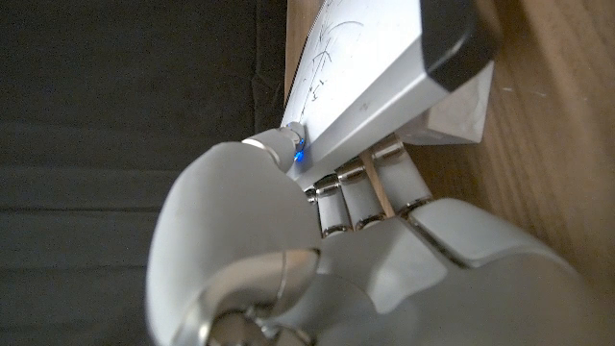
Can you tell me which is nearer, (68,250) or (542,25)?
(542,25)

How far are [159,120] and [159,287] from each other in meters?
0.599

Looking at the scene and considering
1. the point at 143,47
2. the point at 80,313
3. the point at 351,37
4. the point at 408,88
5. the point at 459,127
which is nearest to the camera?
the point at 408,88

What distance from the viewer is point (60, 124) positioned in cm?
45.3

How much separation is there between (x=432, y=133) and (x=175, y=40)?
28.49 inches

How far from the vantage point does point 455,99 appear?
0.138 meters

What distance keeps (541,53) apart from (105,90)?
723 millimetres

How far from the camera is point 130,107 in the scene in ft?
1.680

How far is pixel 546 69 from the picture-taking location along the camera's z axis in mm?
122

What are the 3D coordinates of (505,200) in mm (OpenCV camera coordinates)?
(127, 12, 134)

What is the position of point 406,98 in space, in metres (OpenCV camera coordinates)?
(0.031, -0.022, 0.063)

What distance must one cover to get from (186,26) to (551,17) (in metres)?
0.776

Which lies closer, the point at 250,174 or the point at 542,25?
the point at 250,174

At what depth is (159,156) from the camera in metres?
0.503

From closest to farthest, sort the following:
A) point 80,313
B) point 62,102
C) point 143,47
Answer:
point 80,313, point 62,102, point 143,47

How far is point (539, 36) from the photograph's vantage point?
0.414 feet

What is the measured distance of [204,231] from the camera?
0.161ft

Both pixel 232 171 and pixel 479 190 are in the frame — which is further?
pixel 479 190

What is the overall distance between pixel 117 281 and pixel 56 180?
0.222 metres

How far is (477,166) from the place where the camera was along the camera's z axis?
0.151 metres

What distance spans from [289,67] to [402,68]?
0.648 metres

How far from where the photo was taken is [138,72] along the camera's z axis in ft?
1.782

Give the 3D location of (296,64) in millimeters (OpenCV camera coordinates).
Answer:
(-17, -286, 585)
